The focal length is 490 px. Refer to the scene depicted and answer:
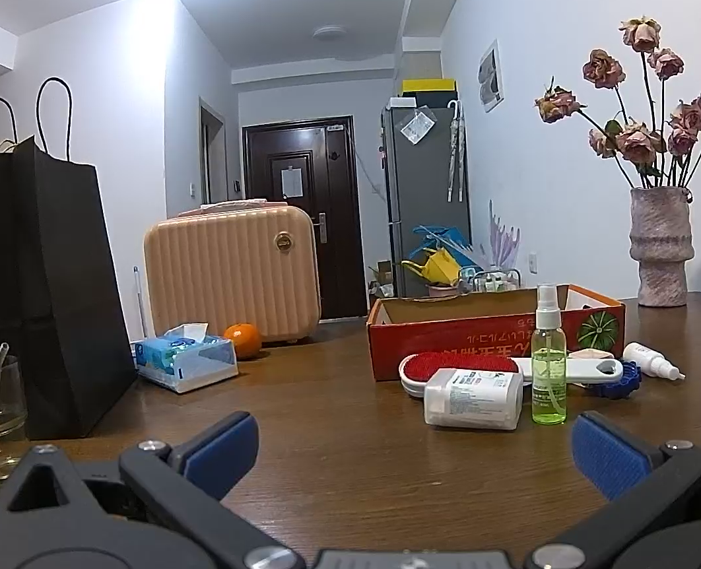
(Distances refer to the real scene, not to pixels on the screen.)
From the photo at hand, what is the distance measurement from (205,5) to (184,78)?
60.8cm

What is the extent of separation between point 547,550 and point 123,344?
70.9 centimetres

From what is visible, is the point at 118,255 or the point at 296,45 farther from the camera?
the point at 296,45

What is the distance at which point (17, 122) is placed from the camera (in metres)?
2.839

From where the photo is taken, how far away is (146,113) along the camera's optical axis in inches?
112.69

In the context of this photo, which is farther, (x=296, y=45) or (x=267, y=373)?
(x=296, y=45)

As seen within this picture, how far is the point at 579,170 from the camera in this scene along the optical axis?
1620mm

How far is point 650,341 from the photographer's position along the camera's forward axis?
619 mm

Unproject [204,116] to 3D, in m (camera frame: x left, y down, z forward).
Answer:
(1.260, -1.406, 3.890)

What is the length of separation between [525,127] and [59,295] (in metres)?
2.121

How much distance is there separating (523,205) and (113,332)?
2.069 meters

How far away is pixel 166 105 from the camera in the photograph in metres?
2.925

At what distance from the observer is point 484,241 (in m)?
3.085

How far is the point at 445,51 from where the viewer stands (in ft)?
11.829

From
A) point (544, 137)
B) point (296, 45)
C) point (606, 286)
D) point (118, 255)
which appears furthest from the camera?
point (296, 45)

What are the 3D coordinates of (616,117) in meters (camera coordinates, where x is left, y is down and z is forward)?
(-0.803, -0.526, 1.295)

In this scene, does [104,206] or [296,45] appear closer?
[104,206]

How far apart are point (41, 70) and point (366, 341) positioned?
136.00 inches

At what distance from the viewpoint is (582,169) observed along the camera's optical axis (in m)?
1.590

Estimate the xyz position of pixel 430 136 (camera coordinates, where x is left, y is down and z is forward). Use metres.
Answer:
(-0.543, -1.043, 3.343)

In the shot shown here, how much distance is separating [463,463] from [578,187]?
1563 millimetres

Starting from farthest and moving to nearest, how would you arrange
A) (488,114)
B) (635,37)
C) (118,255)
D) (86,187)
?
1. (118,255)
2. (488,114)
3. (635,37)
4. (86,187)

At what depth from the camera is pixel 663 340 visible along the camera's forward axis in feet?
2.004
